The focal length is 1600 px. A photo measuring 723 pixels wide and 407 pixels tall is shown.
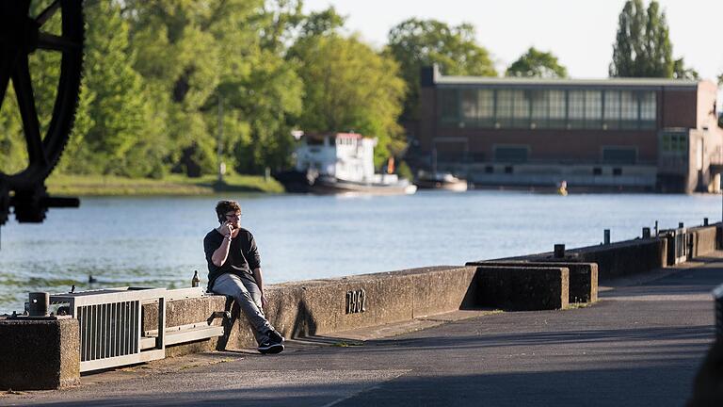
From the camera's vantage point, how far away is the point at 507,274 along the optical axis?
22.0m

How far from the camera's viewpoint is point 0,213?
17656 mm

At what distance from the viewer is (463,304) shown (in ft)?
71.1

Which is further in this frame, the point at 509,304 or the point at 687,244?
the point at 687,244

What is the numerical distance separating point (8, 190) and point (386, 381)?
22.7 feet

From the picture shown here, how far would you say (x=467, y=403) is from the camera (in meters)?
11.7

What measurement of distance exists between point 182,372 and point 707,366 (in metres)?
8.75

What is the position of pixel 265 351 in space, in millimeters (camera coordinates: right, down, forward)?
(-928, 1427, 15367)

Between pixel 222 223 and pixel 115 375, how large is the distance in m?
2.46

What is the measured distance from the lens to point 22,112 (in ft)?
60.9

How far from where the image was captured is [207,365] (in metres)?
14.5

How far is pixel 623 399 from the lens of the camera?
11883mm

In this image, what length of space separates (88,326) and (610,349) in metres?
5.38

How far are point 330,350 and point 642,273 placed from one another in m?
16.4

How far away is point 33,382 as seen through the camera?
41.2 ft

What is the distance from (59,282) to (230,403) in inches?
1315

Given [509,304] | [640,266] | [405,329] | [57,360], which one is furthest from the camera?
[640,266]

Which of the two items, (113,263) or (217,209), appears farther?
(113,263)

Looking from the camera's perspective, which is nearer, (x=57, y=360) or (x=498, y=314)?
(x=57, y=360)

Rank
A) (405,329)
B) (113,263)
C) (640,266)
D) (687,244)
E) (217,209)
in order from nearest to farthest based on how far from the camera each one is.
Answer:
1. (217,209)
2. (405,329)
3. (640,266)
4. (687,244)
5. (113,263)

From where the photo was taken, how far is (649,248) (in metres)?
32.3

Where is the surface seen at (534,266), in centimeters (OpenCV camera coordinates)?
(241, 87, 2228)

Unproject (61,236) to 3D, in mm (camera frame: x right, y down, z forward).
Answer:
(-13411, 1453, 71438)
